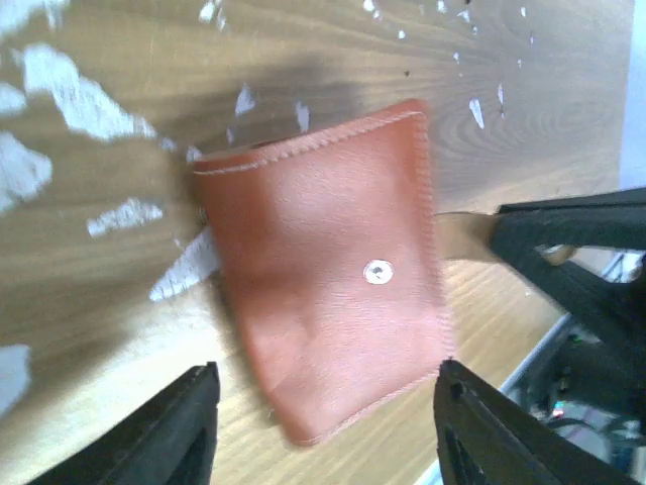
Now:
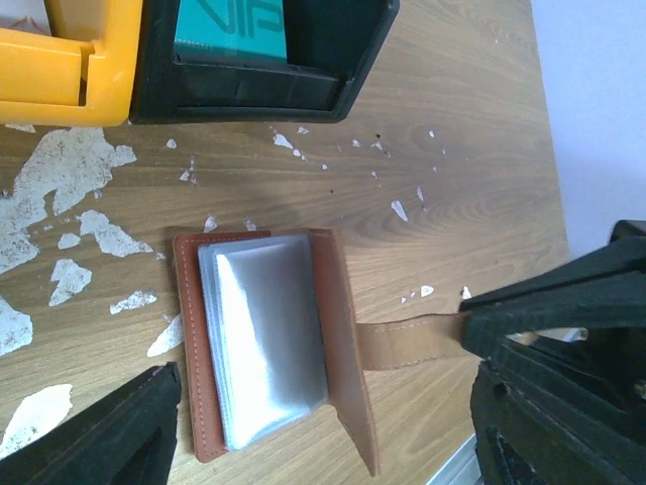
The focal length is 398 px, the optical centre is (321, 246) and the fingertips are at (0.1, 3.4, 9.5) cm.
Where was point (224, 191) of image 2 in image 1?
[267, 48]
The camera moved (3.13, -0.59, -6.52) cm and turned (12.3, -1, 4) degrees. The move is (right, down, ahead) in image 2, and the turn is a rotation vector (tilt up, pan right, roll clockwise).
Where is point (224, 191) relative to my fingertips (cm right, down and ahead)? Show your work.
In image 1: (267, 48)
Lens distortion: small
Without the rotation = (267, 48) rotated by (-12.3, 1, -4) degrees = (268, 149)
Parallax in x = 268 - 224 = 44 px
Pixels from centre = 268 - 321 = -53 px
Depth = (focal length × move right - pixels from centre × move ahead) / parallax = (398 × 3.13 - (-53) × (-6.52)) / 44 = (1245.74 - 345.56) / 44 = 900.18 / 44 = 20.5 cm
Right of the camera = (x - centre x) × depth / focal length = (224 - 321) × 20.5 / 398 = -5.0 cm
Down from the camera = (y - centre y) × depth / focal length = (191 - 246) × 20.5 / 398 = -2.8 cm
From the fingertips = (right, down, depth) - fingertips = (-5.0, -2.8, 20.5) - (0.1, 3.4, 9.5) = (-5.1, -6.2, 11.0) cm
If I closed now, would that point be between the fingertips? no
